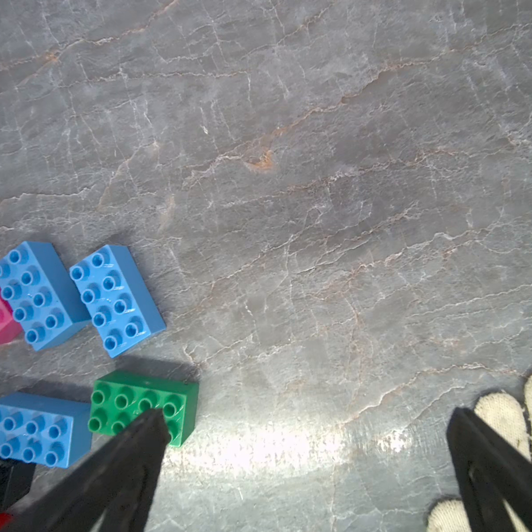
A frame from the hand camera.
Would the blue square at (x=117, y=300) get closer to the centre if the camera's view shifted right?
No
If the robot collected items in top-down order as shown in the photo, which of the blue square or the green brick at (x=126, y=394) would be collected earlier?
The blue square
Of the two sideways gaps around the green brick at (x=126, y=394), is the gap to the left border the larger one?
No
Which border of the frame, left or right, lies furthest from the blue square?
Right
